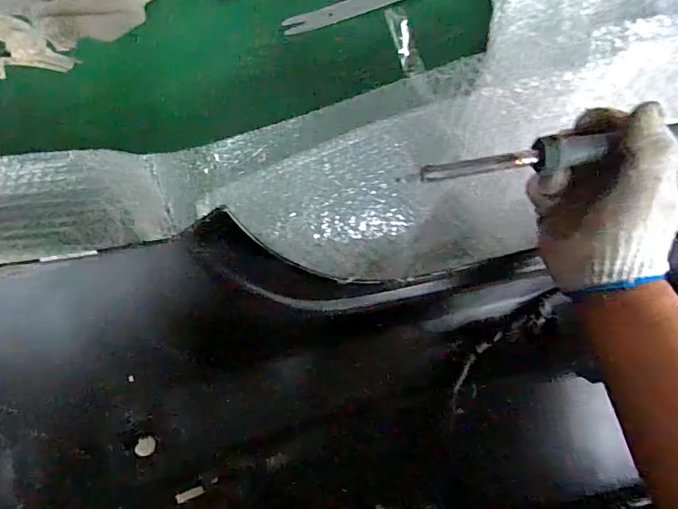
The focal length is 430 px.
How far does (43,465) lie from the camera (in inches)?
12.61

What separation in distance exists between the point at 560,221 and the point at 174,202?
1.197ft

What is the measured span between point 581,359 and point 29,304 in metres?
0.480

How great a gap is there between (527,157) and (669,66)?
16.2cm

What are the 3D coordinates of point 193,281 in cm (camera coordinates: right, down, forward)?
(-15.0, 2.9, 42.3)

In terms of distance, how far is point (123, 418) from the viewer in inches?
14.67

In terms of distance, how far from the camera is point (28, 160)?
18.20 inches

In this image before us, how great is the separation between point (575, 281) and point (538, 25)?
371 mm

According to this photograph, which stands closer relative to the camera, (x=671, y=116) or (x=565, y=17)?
(x=671, y=116)

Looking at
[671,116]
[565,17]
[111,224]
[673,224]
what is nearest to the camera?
[673,224]

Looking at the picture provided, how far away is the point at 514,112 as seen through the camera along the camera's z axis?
431mm

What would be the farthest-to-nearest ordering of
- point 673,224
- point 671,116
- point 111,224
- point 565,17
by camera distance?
point 565,17, point 111,224, point 671,116, point 673,224

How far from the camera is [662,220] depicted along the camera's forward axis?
0.317 m

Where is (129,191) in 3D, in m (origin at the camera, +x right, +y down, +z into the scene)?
(-0.236, -0.070, 0.467)

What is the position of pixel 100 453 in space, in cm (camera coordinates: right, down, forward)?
(-21.3, 17.7, 35.2)

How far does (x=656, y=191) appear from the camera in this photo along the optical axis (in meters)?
0.314

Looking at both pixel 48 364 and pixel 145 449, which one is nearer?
pixel 48 364

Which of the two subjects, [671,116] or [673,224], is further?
[671,116]

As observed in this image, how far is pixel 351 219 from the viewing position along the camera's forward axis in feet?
1.361

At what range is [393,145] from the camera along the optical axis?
437 mm

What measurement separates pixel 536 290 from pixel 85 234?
0.490 m

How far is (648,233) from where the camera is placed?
0.321m

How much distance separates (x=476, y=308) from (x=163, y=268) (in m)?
0.325
